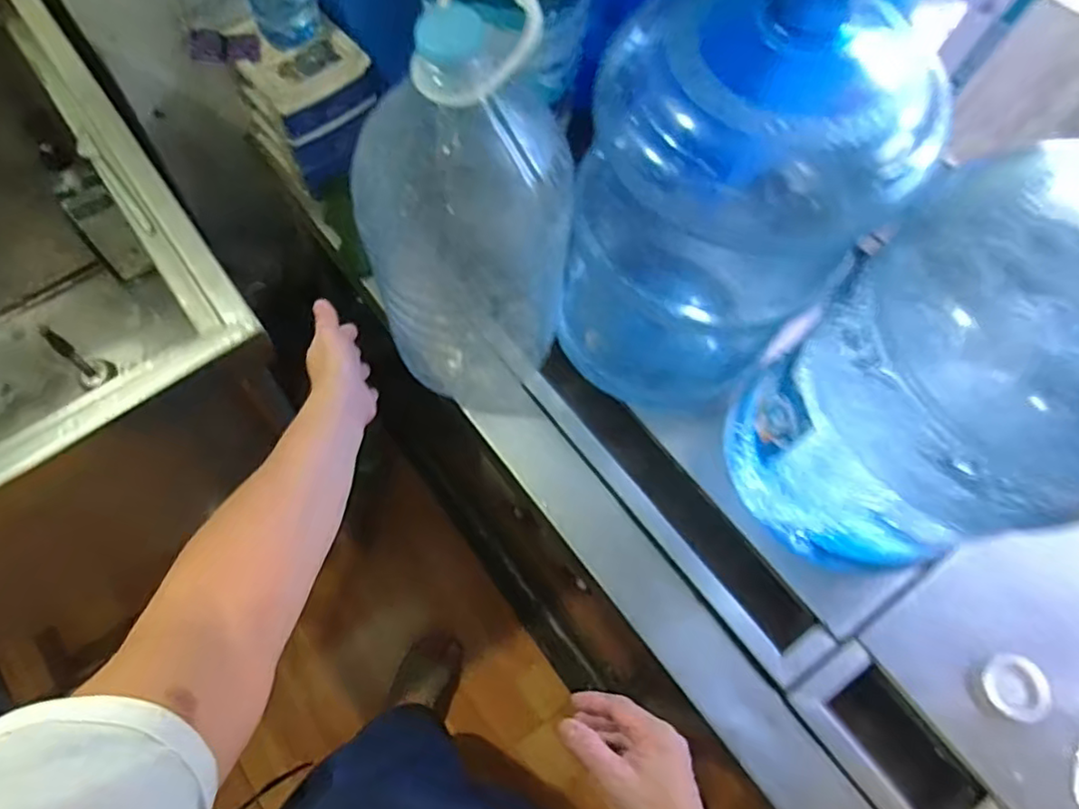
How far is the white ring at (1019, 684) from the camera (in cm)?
65.7
